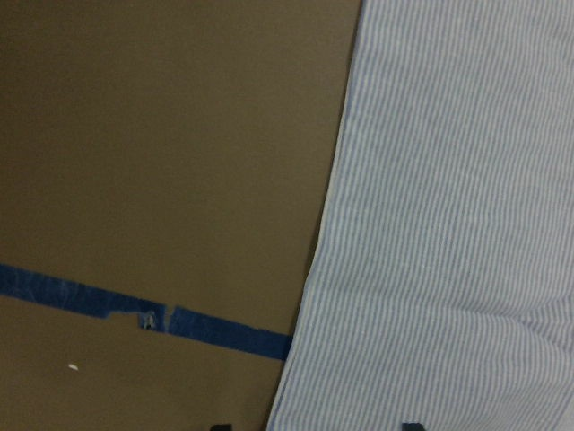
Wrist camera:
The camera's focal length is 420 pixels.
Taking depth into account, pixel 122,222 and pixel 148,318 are 3.5 cm apart.
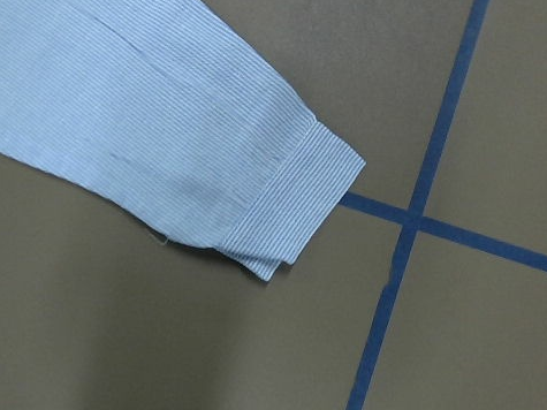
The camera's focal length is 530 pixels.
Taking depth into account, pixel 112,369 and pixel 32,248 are 9.4 cm apart.
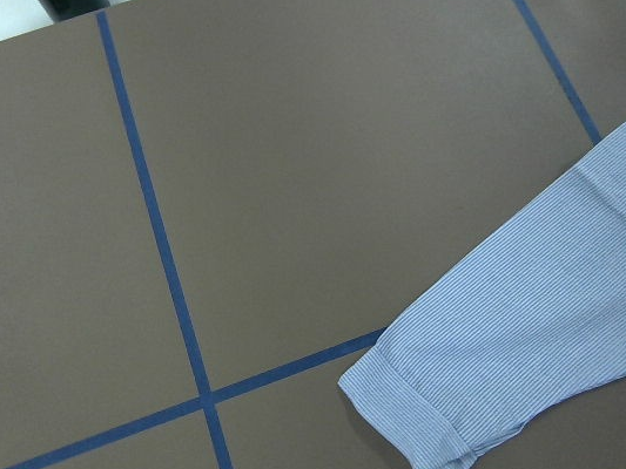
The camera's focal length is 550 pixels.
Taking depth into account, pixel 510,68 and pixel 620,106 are 10.7 cm apart.
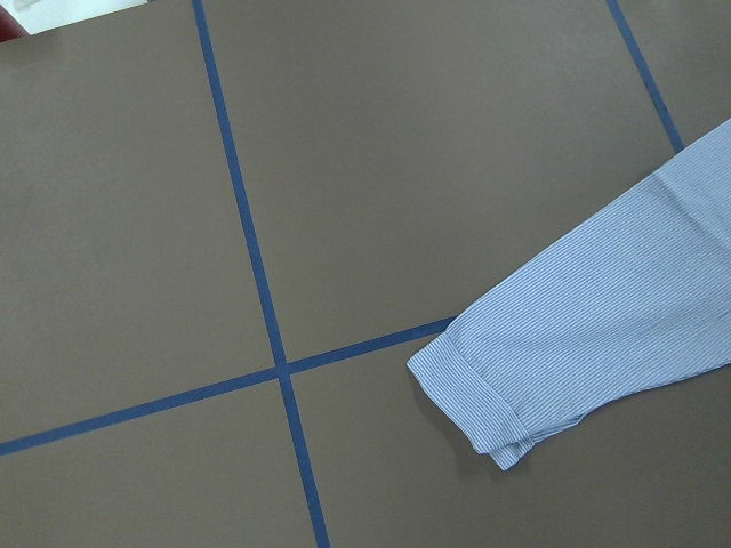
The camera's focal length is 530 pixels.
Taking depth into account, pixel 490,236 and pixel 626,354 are 15.1 cm apart.
